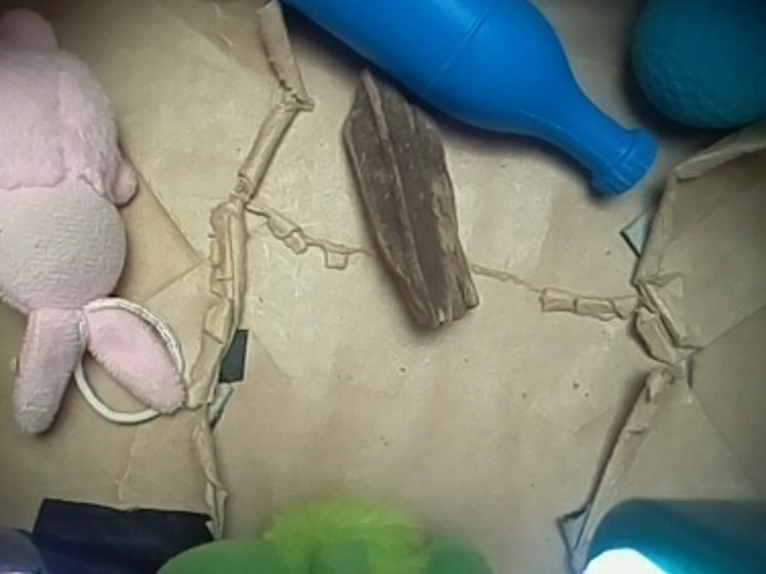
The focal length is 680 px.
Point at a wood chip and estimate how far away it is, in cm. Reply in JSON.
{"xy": [410, 200], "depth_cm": 16.2}
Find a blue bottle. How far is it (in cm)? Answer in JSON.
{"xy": [443, 19], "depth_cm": 15.0}
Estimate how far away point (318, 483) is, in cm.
17.8
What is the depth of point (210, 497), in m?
0.175
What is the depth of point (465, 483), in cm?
17.8
